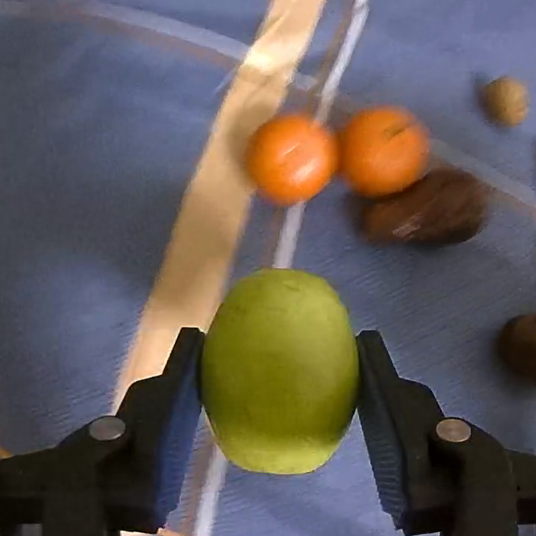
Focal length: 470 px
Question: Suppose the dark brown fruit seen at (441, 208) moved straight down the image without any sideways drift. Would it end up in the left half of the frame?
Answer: No

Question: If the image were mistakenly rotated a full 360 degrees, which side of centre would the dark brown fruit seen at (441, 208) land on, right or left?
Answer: Right

